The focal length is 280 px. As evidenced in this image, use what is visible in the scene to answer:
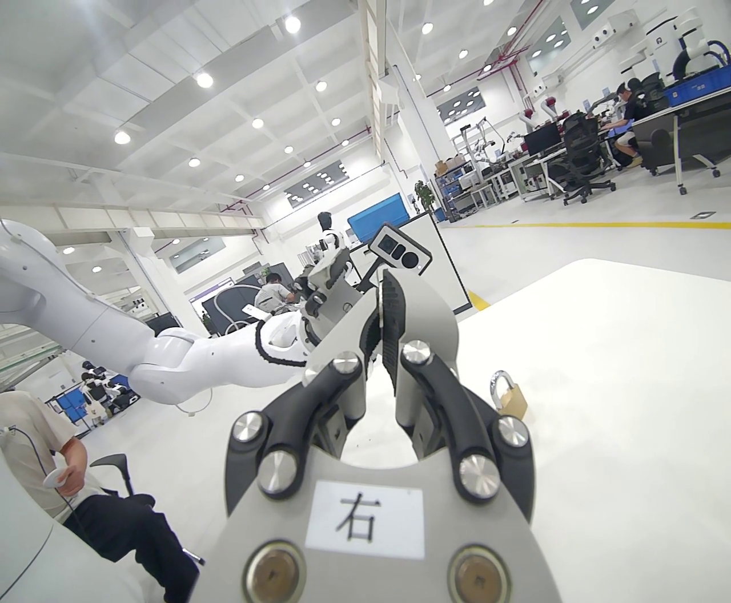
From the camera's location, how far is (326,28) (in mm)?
3554

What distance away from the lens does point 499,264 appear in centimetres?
304.5

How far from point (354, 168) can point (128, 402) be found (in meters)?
6.812

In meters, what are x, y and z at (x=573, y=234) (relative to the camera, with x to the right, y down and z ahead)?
(2.069, -0.532, 2.715)

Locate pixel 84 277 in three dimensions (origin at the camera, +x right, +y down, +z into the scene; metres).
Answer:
(-5.764, -0.178, 4.932)

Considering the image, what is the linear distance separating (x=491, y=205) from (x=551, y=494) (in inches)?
282.35

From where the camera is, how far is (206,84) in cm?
335.1

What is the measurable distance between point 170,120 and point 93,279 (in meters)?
3.838

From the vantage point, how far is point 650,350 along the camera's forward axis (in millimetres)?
276

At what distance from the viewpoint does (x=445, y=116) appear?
649.5 centimetres

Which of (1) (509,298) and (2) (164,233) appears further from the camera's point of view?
(2) (164,233)

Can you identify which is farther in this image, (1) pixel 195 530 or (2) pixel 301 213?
(2) pixel 301 213

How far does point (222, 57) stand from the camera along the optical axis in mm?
3179

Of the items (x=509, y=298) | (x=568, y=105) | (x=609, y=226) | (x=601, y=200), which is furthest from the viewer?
(x=568, y=105)

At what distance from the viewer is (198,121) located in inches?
157.33

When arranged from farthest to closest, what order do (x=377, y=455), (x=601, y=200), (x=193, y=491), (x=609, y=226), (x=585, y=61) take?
(x=585, y=61)
(x=601, y=200)
(x=609, y=226)
(x=193, y=491)
(x=377, y=455)

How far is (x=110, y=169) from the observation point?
3.781 m

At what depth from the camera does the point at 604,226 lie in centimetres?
247.7

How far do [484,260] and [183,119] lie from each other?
4.822 meters

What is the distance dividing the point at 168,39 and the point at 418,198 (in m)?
5.086

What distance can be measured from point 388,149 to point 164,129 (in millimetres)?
4518

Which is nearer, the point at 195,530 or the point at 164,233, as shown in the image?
the point at 195,530

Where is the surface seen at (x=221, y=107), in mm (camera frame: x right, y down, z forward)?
(-2326, -2786, 4022)
